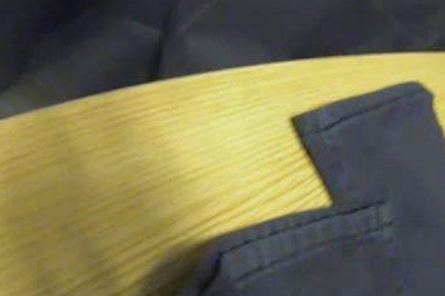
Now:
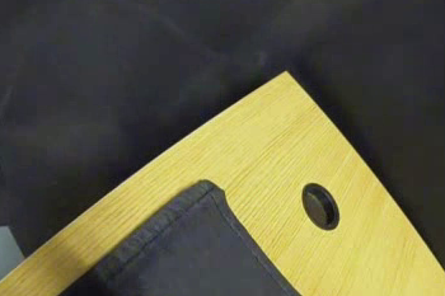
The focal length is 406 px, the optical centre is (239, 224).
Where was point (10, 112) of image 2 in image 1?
[198, 29]
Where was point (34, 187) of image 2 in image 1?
hidden
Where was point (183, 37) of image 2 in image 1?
[377, 5]
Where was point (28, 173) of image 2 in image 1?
hidden
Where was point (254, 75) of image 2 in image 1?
[425, 52]
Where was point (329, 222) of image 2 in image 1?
out of view
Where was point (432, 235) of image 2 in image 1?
out of view
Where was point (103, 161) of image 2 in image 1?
hidden
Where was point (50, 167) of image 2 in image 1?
hidden
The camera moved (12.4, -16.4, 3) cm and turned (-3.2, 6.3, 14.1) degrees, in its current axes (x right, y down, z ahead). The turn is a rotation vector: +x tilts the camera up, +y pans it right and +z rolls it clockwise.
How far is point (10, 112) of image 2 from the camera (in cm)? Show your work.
Same point in image 1: (198, 29)
Lens distortion: too large to triangulate
Estimated depth ≈ 51.6 cm
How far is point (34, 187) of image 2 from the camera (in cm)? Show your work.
Same point in image 1: hidden, so can't triangulate
Estimated depth ≈ 65.5 cm
